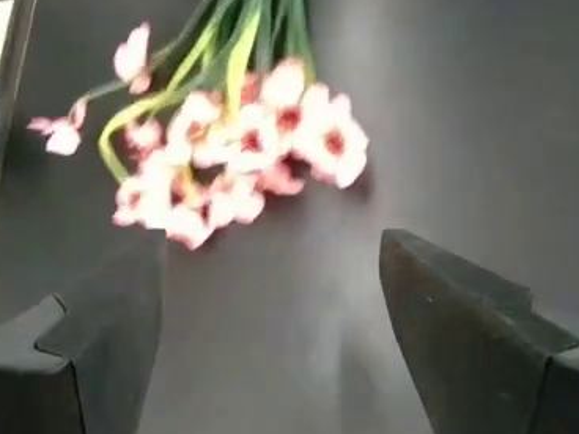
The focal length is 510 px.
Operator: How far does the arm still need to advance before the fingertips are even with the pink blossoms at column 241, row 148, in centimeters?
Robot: 12.4 centimeters ahead.
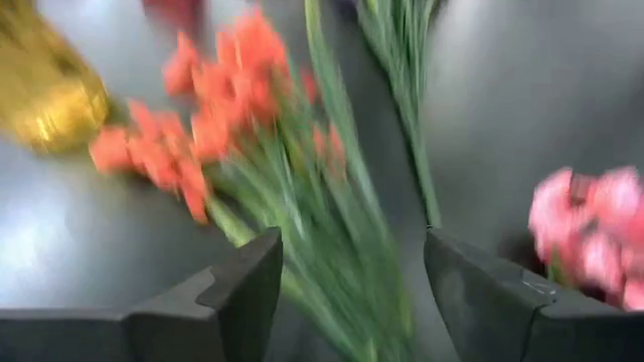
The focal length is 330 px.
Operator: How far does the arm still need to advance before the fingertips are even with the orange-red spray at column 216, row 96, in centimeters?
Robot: 8.7 centimeters ahead.
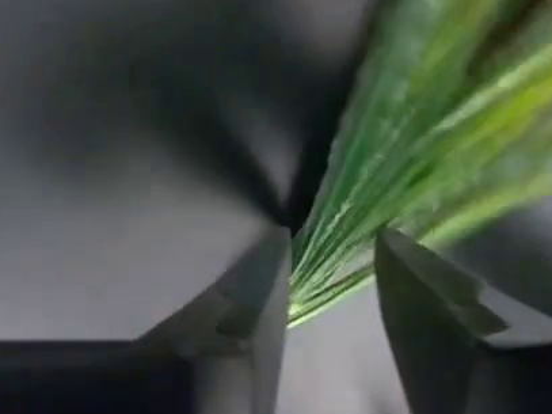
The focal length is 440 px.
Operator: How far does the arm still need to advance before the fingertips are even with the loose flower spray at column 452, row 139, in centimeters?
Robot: 1.3 centimeters ahead.
